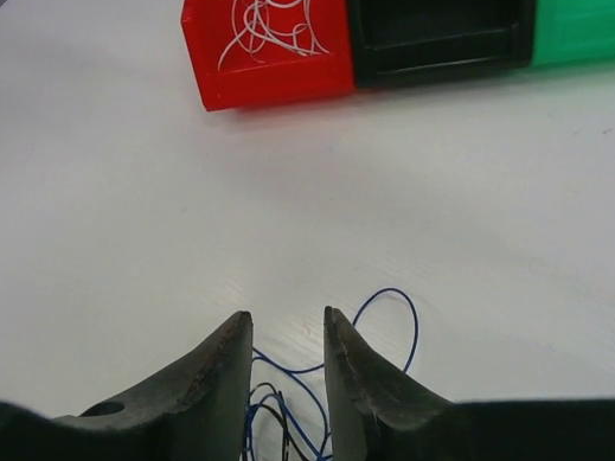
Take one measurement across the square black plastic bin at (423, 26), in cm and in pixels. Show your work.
True span ≈ 12.0 cm
Edge pixels: (350, 30), (533, 30)
Apparent span = 533 - 350 = 183 px
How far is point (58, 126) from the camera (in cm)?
44.3
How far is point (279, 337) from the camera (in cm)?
31.2
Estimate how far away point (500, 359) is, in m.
0.274
